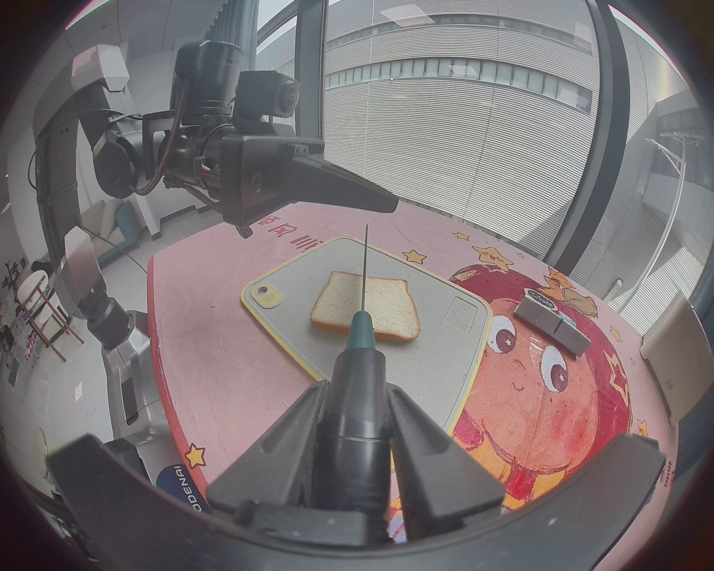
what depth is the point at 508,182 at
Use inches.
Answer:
21.0 inches
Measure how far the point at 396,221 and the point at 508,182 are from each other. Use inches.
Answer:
21.3 inches
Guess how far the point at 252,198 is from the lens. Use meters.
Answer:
0.094 meters
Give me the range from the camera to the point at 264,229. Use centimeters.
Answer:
34.0 centimeters
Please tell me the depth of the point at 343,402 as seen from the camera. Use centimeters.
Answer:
6.1 centimeters
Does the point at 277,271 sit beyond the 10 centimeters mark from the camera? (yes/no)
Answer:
yes
